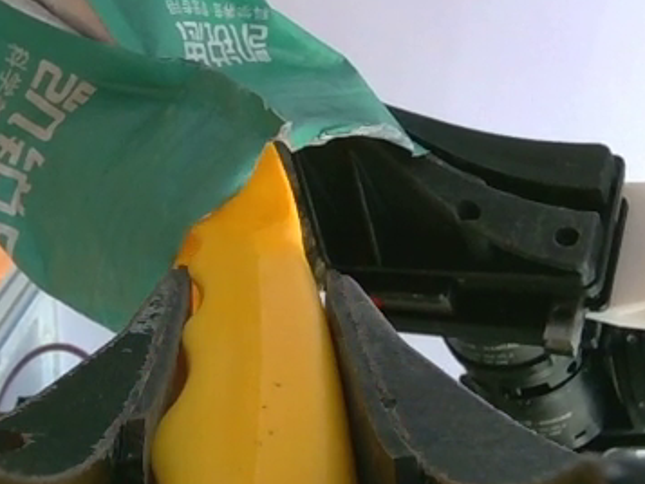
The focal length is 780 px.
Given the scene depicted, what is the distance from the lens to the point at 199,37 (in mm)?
209

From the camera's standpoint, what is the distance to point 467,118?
0.795 meters

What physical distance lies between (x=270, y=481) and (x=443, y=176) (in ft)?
0.649

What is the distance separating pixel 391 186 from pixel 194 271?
0.488ft

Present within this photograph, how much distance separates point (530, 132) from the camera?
0.799 meters

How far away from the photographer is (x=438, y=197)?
267 mm

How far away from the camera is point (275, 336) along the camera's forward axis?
0.365 feet

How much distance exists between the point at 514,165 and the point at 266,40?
0.350 feet

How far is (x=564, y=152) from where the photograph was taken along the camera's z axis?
0.923ft

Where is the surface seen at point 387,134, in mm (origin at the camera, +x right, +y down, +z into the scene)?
(21, -35, 255)

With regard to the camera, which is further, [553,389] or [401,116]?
[553,389]

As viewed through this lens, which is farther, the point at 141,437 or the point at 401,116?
the point at 401,116

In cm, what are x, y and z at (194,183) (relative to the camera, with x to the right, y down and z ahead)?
(-2.8, -1.3, 16.6)

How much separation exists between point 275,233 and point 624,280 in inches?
6.67

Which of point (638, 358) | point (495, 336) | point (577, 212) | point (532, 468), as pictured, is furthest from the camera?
point (638, 358)

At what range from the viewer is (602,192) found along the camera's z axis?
10.66 inches

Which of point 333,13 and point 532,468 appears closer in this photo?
point 532,468

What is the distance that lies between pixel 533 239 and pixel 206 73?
0.131 meters

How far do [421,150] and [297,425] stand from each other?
0.620 feet

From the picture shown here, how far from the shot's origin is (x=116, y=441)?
0.076 meters

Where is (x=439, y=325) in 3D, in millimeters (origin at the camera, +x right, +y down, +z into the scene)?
(42, 30, 292)

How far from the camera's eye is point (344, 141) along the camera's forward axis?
0.890ft

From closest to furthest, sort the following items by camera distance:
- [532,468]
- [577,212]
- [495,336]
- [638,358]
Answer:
1. [532,468]
2. [577,212]
3. [495,336]
4. [638,358]
